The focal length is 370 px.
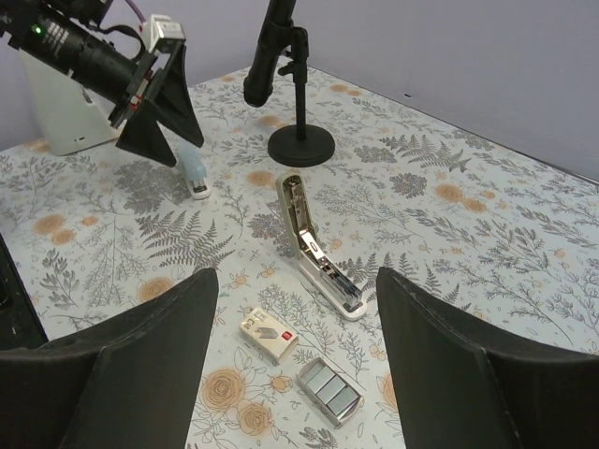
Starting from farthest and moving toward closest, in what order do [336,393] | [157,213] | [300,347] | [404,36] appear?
[404,36]
[157,213]
[300,347]
[336,393]

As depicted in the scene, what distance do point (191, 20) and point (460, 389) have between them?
0.900 metres

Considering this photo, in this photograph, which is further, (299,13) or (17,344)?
(299,13)

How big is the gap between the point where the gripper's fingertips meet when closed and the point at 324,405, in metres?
0.221

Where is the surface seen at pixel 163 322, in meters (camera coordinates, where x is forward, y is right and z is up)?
(0.092, -0.034, -0.023)

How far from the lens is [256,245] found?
0.474m

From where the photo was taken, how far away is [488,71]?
24.71 inches

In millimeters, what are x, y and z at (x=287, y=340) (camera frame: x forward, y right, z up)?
(359, -12, -110)

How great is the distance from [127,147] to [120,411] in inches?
19.08

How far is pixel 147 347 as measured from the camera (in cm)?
8.2

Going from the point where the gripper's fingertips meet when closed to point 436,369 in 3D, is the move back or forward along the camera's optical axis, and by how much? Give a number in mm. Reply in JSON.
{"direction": "back", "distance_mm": 64}

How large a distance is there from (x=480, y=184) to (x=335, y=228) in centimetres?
24.6

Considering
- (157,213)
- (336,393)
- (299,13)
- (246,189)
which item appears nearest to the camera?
(336,393)

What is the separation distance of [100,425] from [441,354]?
0.070m

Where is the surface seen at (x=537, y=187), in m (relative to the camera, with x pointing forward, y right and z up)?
(0.552, 0.361, 0.062)

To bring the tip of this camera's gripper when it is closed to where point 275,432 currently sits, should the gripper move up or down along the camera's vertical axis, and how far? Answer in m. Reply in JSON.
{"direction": "down", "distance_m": 0.159}

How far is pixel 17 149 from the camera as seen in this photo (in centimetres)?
64.5

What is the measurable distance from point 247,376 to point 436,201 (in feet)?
1.168

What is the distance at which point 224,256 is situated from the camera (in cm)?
46.2

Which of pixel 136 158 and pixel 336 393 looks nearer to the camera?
pixel 336 393

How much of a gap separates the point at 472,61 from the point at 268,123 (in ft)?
1.243

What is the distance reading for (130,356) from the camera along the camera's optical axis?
74 mm

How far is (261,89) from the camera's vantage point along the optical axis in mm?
592

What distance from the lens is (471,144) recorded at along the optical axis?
63.9 cm

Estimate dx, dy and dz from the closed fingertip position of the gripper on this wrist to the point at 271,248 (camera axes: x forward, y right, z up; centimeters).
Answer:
(32.0, -3.4, -0.6)

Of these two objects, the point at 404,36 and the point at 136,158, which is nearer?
the point at 136,158

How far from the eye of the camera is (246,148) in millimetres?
636
